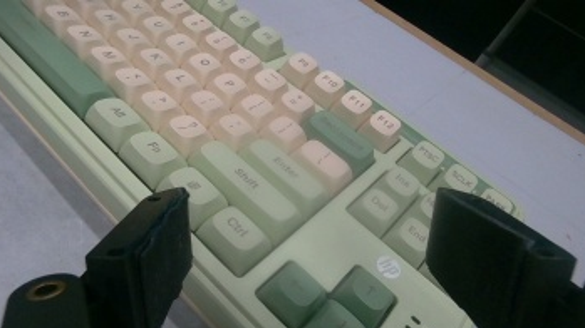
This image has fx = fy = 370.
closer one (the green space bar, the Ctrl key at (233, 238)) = Ctrl key
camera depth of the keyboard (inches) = 6
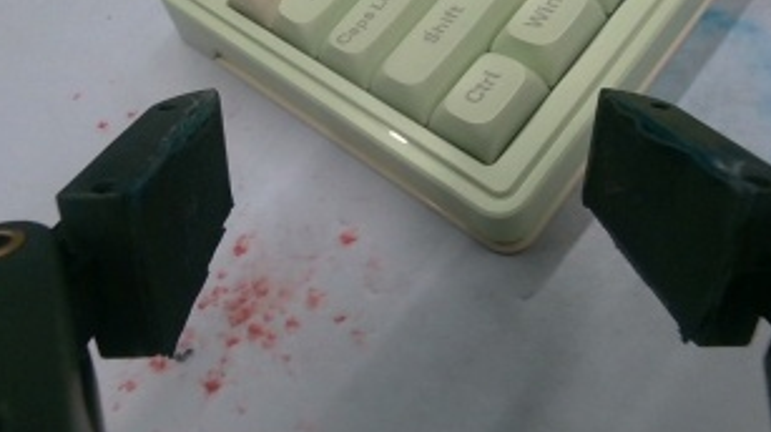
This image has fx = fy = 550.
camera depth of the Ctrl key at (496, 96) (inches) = 5
